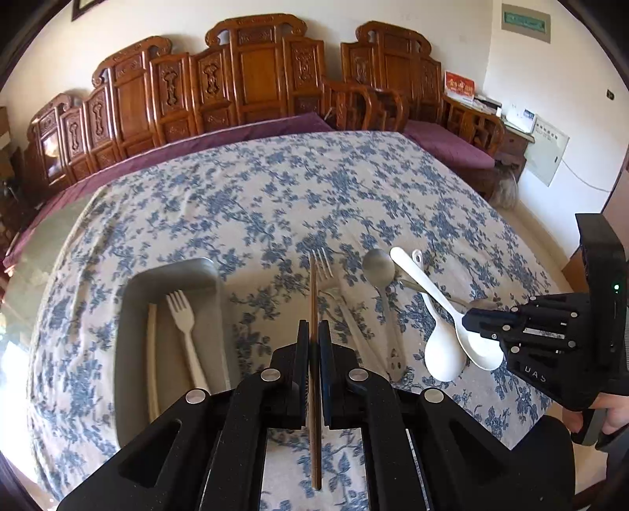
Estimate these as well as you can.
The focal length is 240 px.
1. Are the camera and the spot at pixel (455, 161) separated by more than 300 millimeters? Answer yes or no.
yes
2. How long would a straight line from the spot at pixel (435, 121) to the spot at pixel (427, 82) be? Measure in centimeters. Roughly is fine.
28 centimeters
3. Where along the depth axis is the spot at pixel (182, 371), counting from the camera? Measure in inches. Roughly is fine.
8 inches
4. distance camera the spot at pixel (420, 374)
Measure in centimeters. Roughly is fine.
22 centimeters
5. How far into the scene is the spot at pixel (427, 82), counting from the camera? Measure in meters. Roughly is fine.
1.08 meters
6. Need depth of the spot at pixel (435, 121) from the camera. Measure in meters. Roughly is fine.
1.24 meters
